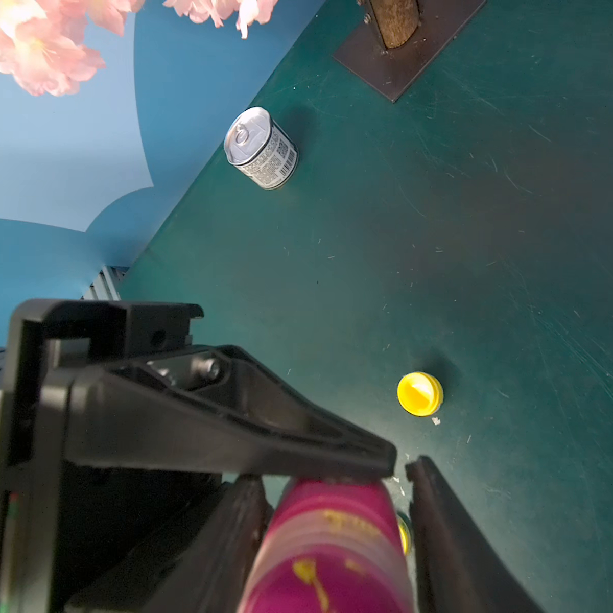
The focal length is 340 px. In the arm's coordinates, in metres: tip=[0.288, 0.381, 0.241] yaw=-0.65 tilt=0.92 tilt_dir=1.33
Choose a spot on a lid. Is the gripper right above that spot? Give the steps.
Lid: at (328, 579)
Going straight down, the gripper lands at: (459, 447)
Offset right in the picture: about 0.009 m (measured parallel to the ground, though from here the point appears left of the landing spot)
Offset up in the picture: about -0.013 m
Picture right, in the arm's axes = (cos(yaw), sin(yaw)) = (cos(-0.65), sin(-0.65)) = (0.796, -0.605)
Picture up, in the arm's axes = (-sin(yaw), cos(yaw)) = (0.605, 0.796)
Move = offset right * picture right + offset up * picture up = 0.009 * (0.796, -0.605) + (-0.013) * (0.605, 0.796) = (-0.001, -0.016) m
Target = tip + move = (0.288, 0.381) + (-0.001, -0.016) = (0.287, 0.365) m
Length of the move = sqrt((-0.001)^2 + (-0.016)^2) = 0.016 m
Lined up (within 0.02 m)? 0.016 < 0.02, so yes
